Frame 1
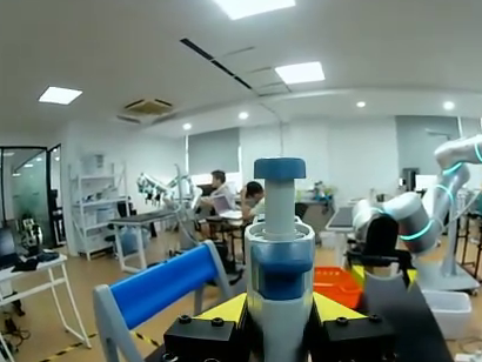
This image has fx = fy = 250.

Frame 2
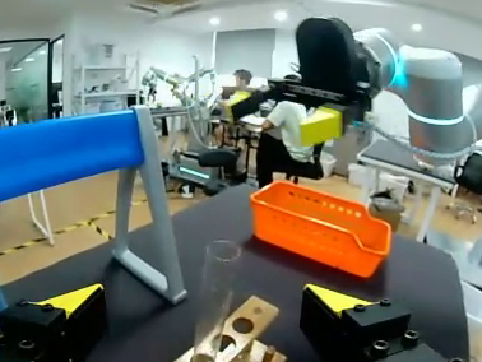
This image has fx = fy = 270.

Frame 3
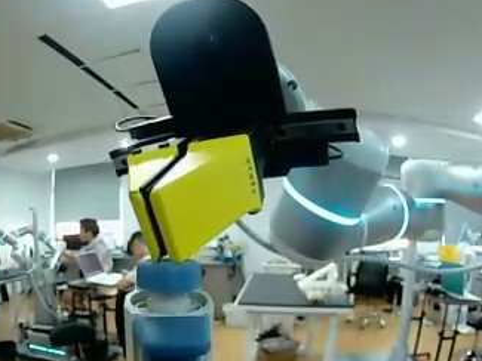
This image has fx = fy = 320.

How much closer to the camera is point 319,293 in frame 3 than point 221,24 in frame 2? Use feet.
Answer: 11.2 ft
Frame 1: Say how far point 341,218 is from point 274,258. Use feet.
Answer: 8.0 ft
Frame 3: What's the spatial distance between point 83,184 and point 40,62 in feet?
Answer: 12.8 ft
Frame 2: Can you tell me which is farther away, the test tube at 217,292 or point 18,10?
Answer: Point 18,10
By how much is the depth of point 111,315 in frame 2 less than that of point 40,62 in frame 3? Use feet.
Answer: 5.9 ft
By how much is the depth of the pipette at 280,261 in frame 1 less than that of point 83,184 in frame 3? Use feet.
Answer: 18.0 ft
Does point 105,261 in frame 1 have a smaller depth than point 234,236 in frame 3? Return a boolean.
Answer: True
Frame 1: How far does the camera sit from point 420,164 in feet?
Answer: 14.7 ft
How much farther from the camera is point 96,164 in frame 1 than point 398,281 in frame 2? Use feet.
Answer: 12.5 ft
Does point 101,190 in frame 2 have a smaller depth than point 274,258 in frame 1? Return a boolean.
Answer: False
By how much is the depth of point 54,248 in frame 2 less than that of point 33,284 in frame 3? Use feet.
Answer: 2.4 ft
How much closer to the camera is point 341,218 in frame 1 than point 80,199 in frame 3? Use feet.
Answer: 10.5 ft
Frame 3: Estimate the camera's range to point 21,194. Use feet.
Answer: 16.4 ft
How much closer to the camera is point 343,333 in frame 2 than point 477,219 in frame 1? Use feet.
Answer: 5.2 ft
